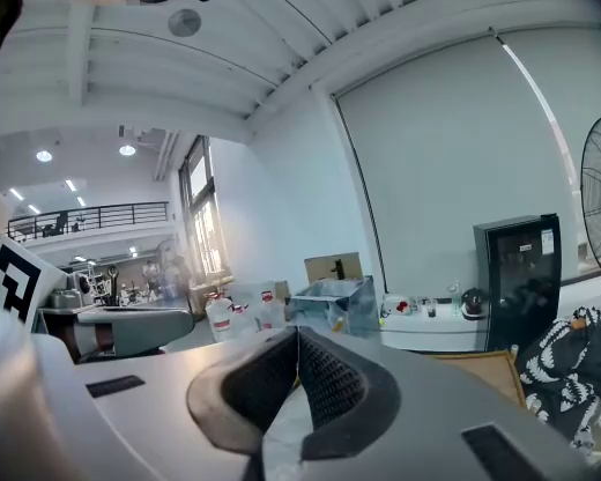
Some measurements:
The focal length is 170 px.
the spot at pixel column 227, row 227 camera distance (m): 2.85
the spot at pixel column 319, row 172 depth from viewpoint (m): 1.58
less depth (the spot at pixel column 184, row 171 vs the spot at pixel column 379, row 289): spot at pixel column 379, row 289
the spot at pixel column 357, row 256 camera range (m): 1.42
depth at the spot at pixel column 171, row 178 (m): 5.03
